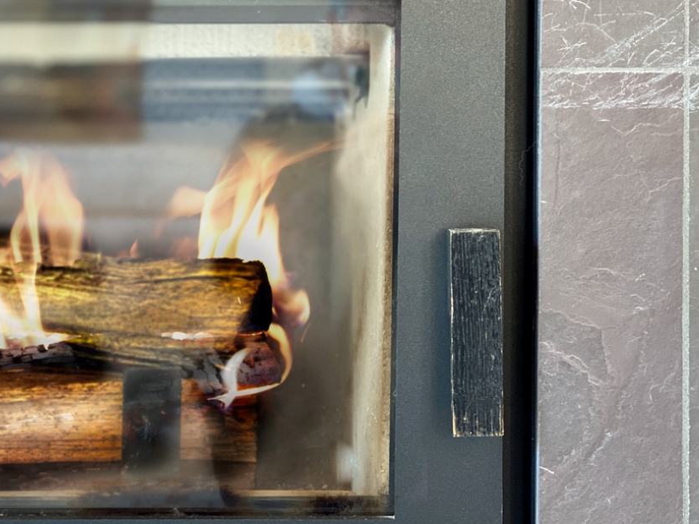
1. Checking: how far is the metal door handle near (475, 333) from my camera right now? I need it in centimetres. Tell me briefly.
From the viewpoint of this photo, the metal door handle near (475, 333) is 67.6 centimetres away.
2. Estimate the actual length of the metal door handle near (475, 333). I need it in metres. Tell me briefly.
End to end, the metal door handle near (475, 333) spans about 0.133 metres.
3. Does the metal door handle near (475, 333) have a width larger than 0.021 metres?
yes
